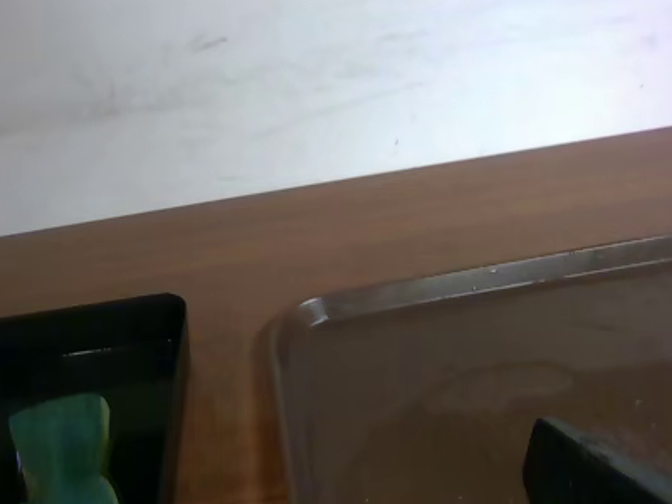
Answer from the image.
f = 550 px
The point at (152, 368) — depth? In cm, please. Roughly 36.8 cm.
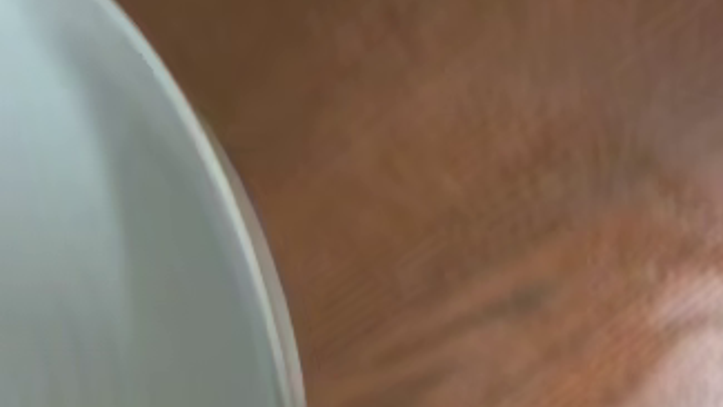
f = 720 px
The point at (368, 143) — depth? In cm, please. Roughly 23.1 cm.
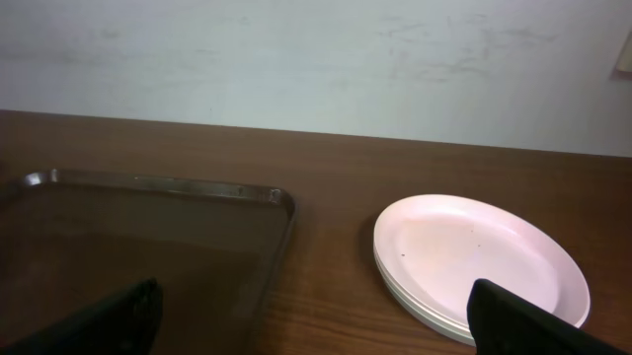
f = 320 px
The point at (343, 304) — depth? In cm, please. Roughly 28.7 cm.
